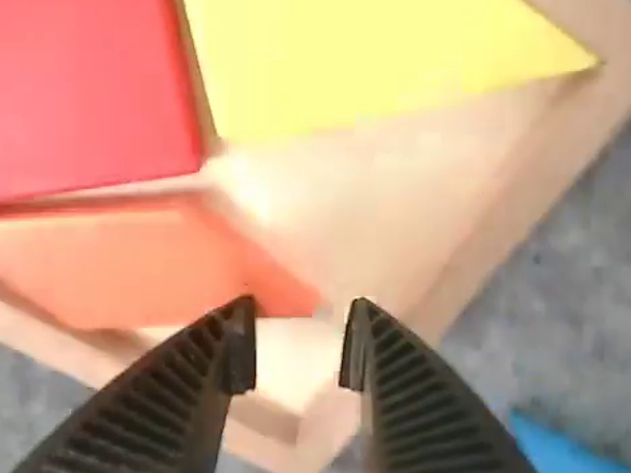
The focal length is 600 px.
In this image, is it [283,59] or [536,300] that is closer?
[283,59]

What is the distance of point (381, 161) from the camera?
0.12 metres

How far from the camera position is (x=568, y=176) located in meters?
0.12

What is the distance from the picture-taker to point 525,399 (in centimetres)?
14.5

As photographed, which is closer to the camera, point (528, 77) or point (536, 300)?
point (528, 77)

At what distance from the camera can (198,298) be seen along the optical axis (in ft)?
0.41

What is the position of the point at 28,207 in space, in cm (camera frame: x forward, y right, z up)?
(11.9, -5.7, 0.6)

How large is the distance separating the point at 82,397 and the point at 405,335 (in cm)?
7.9

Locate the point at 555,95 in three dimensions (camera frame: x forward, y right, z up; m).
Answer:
(0.114, 0.045, 0.026)

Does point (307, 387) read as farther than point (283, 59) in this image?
Yes

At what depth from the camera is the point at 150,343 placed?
13.4 centimetres

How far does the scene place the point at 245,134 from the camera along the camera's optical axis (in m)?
0.11

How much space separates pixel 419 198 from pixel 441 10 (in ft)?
0.12

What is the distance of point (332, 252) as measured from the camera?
0.412 feet

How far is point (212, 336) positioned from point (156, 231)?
0.03m

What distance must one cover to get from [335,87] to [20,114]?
0.06 m

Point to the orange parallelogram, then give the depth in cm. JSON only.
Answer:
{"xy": [90, 263], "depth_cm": 12.1}

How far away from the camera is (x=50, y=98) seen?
0.348 ft
